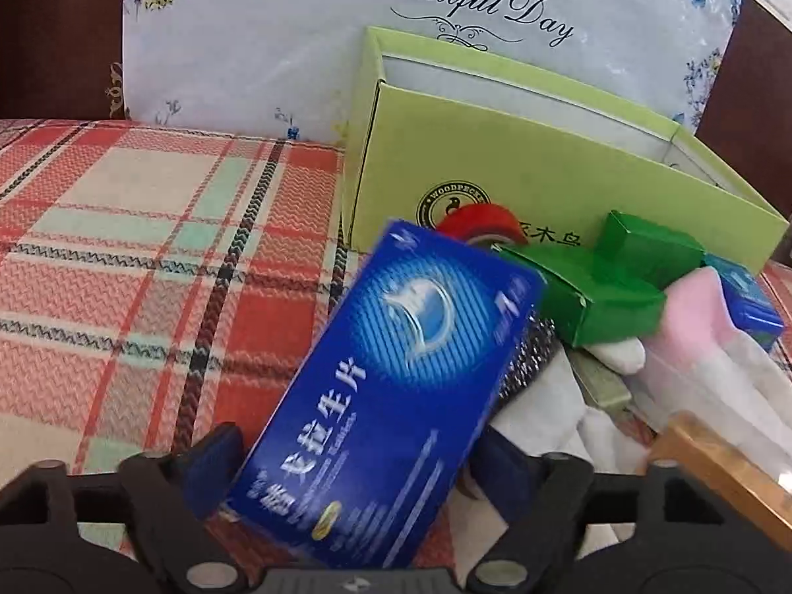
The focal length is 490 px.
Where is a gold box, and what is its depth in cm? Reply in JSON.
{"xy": [725, 474], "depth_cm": 12.2}
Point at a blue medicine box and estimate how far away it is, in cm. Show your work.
Position in the image: (402, 382)
Edge pixels: (309, 353), (473, 442)
Size in the image = √((473 - 309)² + (442 - 353)²) = 187 px
Real size ≈ 5.5 cm
Depth = focal length · real size / size in the image = 490 · 5.5 / 187 = 14.4 cm
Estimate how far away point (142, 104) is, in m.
0.33
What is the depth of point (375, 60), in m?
0.22
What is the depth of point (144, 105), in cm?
32.7
